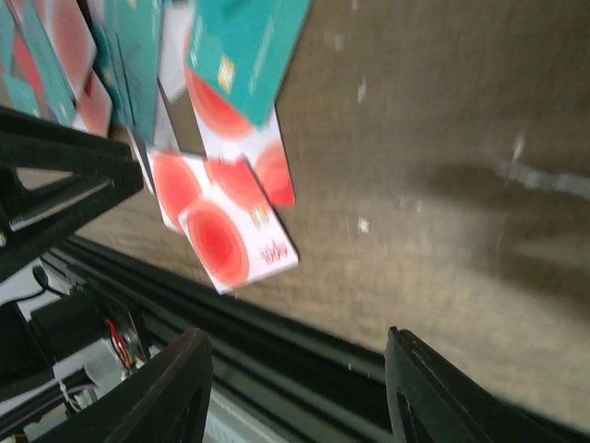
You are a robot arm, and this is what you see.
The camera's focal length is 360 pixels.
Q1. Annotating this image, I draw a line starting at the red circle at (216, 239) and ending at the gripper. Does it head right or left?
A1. Right

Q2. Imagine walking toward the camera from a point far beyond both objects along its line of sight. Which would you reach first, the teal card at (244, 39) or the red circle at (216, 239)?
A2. The red circle

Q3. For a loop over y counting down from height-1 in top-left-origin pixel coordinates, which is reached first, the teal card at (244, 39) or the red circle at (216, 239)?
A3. The red circle

